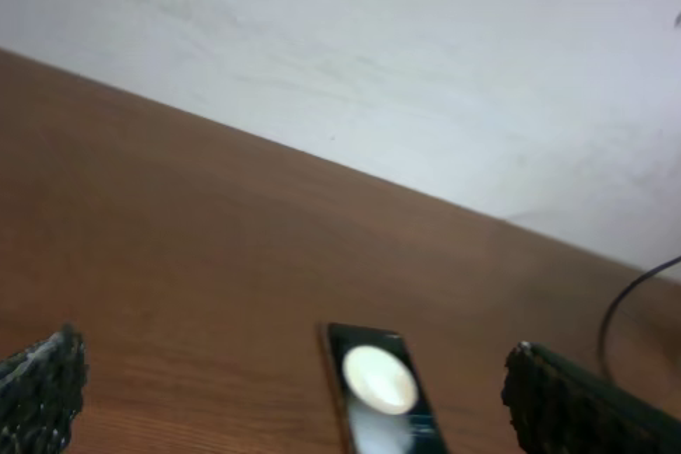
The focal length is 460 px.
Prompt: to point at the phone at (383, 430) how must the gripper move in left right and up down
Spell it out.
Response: Five centimetres to the right, then nineteen centimetres down

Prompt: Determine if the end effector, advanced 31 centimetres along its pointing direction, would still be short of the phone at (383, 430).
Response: No

